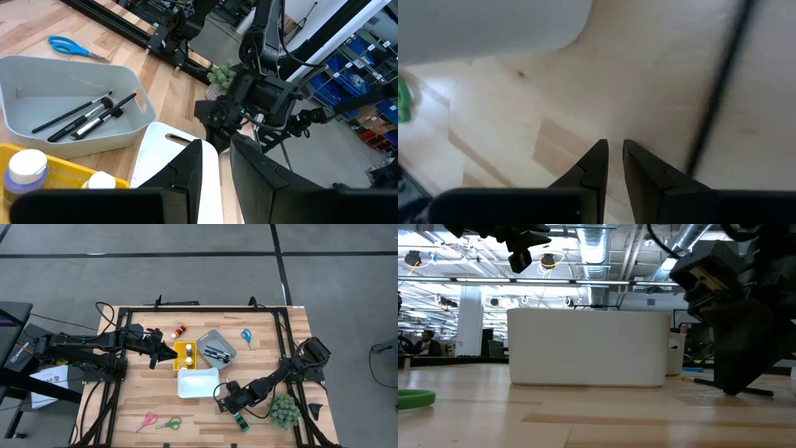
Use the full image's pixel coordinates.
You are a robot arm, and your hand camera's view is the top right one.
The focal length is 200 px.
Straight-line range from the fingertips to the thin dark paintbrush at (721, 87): 2.3in.
